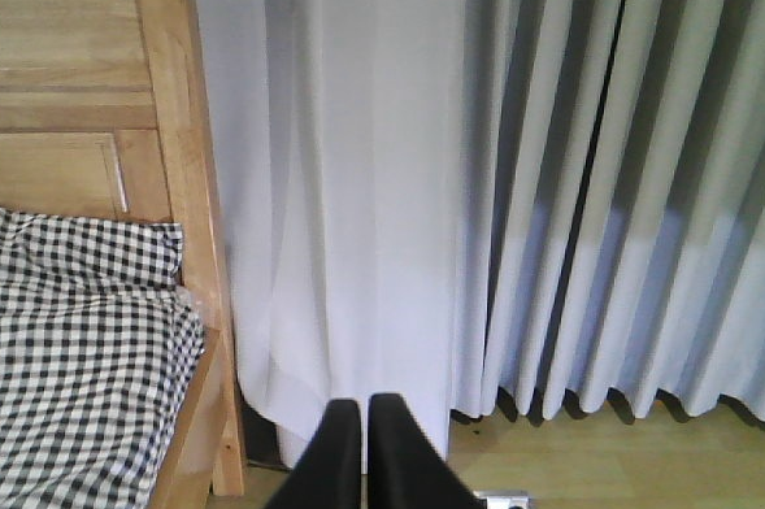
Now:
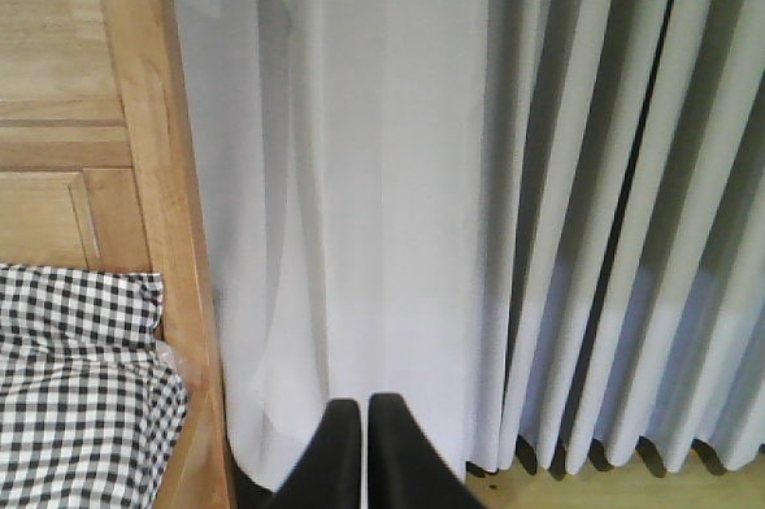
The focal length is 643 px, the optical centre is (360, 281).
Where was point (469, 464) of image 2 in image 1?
[454, 411]
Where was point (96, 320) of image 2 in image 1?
[125, 263]
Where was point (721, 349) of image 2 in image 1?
[681, 303]
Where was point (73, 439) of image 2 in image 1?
[112, 352]
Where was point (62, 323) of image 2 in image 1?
[96, 265]
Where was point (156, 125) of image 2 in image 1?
[178, 90]
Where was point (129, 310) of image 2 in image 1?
[153, 256]
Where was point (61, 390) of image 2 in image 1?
[100, 314]
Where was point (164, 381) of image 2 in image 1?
[184, 316]
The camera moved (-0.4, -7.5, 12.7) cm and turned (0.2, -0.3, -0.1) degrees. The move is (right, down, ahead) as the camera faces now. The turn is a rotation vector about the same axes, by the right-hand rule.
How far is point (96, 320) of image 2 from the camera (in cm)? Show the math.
Match in image 1: (125, 263)
Lens distortion: small
With the camera's turn undone = (125, 263) rotated by (-0.2, 0.3, 0.1) degrees = (129, 265)
Shift in y = 265 - 320 = -55 px
Pixels from centre = 265 - 281 = -16 px
Depth = (focal length * move down - pixels from centre * move ahead) / shift = (643 * (-7.5) - (-16) * 12.7) / (-55) = (-4822.5 - (-203.2)) / (-55) = -4619.3 / (-55) = 84.0 cm
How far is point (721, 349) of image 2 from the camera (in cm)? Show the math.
Match in image 1: (681, 303)
Lens distortion: small
With the camera's turn undone = (681, 303) rotated by (-0.2, 0.3, 0.1) degrees = (685, 306)
Shift in y = 306 - 349 = -43 px
Pixels from centre = 306 - 281 = 25 px
Depth = (focal length * move down - pixels from centre * move ahead) / shift = (643 * (-7.5) - 25 * 12.7) / (-43) = (-4822.5 - 317.5) / (-43) = -5140 / (-43) = 119.5 cm
